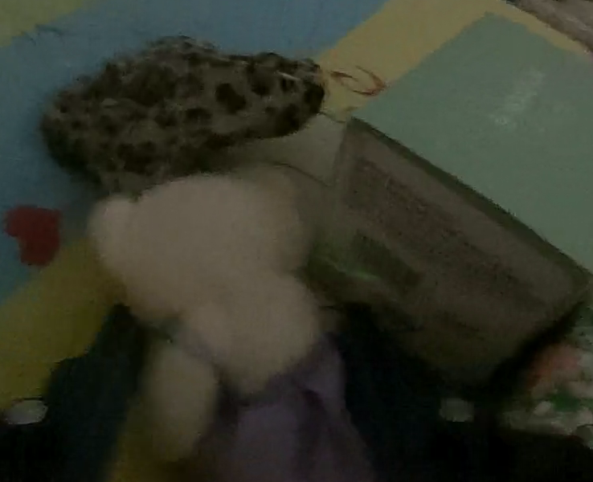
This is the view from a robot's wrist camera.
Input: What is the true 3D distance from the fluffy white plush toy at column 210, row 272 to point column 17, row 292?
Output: Roughly 7.1 cm in a straight line.
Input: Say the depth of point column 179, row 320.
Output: Looks like 10.5 cm.
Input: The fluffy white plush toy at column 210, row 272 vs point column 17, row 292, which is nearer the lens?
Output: The fluffy white plush toy at column 210, row 272, it seems.
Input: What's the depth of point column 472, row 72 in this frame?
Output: Estimated at 11.8 cm.
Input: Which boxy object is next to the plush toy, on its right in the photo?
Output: A box with a pale green top is to the right of the plush toy.
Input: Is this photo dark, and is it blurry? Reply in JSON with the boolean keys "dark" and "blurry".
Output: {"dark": true, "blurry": true}
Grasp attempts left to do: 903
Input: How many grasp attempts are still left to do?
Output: There are 903 grasp attempts left to do.
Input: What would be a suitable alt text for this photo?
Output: A dim, blurry view of a pale plush toy with a purple garment, beside a spotted object and a green-topped box.
